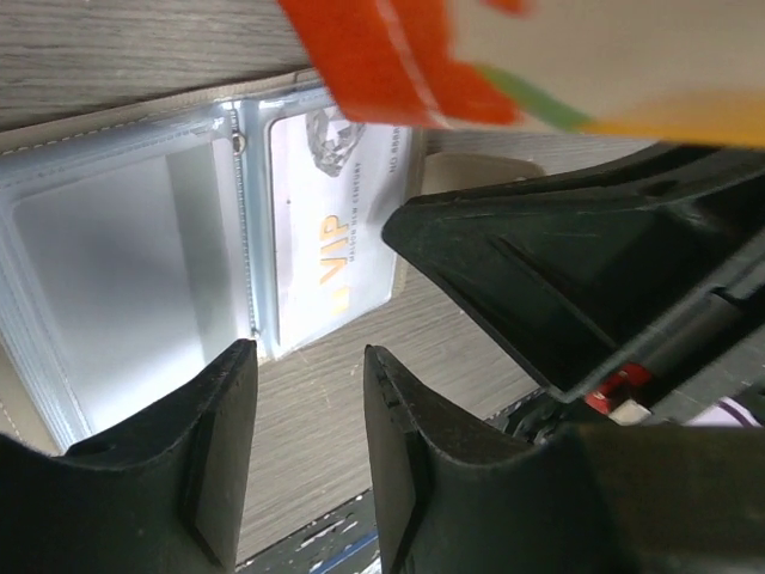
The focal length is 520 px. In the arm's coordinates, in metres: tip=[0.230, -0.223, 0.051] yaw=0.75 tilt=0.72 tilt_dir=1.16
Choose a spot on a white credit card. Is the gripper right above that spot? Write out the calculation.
White credit card: at (340, 160)
Where the gripper would land: (244, 298)
Offset right in the picture ≈ 0.033 m
Offset up in the picture ≈ 0.042 m
Picture right, in the arm's axes = (cos(yaw), sin(yaw)) = (cos(0.75), sin(0.75)) = (0.732, 0.682)
Picture up, in the arm's axes = (-sin(yaw), cos(yaw)) = (-0.682, 0.732)
Move = offset right * picture right + offset up * picture up = 0.033 * (0.732, 0.682) + 0.042 * (-0.682, 0.732) = (-0.004, 0.053) m
Goal = tip + move = (0.230, -0.223) + (-0.004, 0.053) = (0.226, -0.170) m
Distance to move = sqrt((-0.004)^2 + 0.053^2) = 0.053 m
Lined up (within 0.02 m)? 0.053 >= 0.02, so no
